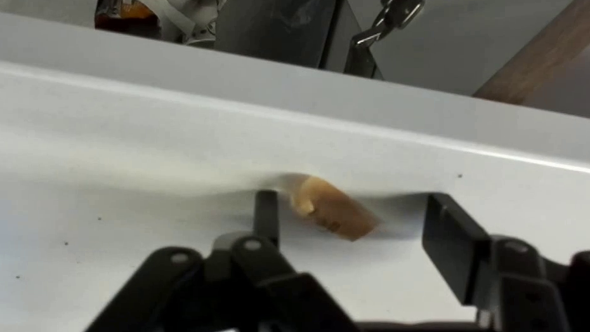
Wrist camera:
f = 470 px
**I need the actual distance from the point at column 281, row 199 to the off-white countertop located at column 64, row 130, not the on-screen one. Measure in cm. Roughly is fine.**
About 8 centimetres.

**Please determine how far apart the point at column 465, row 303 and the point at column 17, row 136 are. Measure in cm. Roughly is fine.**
The distance is about 15 centimetres.

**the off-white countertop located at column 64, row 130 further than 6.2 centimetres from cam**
Yep.

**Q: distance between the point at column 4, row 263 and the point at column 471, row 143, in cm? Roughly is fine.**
Somewhere around 18 centimetres.

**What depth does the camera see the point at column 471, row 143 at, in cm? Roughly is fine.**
I'd say 16 centimetres.

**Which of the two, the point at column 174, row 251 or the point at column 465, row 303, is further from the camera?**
the point at column 465, row 303

